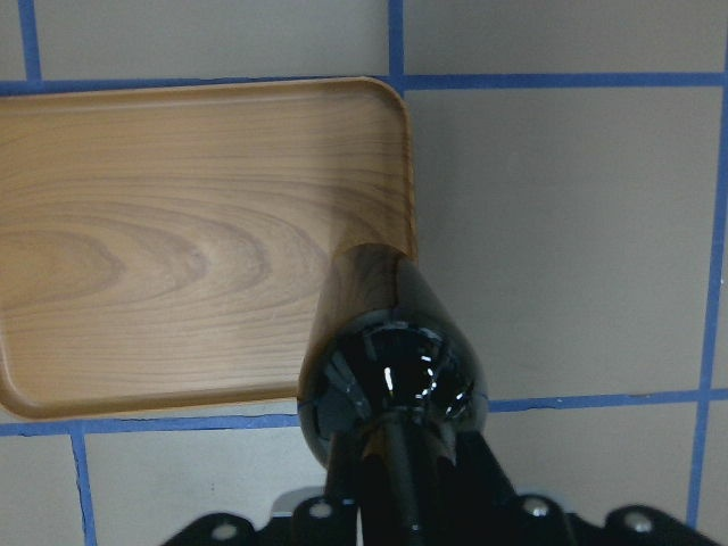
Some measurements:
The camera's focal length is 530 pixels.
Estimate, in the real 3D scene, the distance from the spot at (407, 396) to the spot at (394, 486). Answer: 4.6 centimeters
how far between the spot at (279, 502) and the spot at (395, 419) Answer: 29.3 centimeters
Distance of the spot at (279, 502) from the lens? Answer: 41.2 centimeters
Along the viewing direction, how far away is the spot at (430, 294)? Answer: 25.0 centimeters
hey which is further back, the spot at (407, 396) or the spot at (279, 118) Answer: the spot at (279, 118)
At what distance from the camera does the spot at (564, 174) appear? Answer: 38.3 centimeters
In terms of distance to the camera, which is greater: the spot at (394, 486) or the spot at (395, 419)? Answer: the spot at (395, 419)
